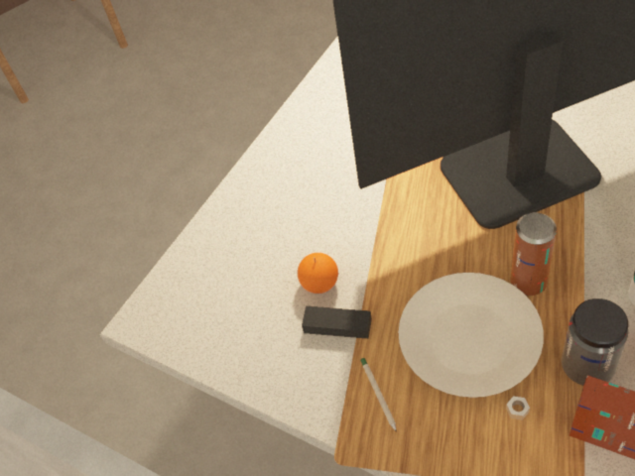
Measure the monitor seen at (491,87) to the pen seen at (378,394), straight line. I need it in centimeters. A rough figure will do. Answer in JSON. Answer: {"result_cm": 45}
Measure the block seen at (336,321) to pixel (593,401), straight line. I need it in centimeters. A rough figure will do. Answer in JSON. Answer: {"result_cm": 37}
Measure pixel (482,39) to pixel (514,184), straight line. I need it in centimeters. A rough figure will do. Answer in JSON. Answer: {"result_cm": 30}
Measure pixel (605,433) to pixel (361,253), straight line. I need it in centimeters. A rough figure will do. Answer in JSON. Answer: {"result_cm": 45}
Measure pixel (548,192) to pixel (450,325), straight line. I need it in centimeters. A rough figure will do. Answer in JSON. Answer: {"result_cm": 28}
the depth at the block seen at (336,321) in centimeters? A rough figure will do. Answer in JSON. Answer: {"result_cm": 115}
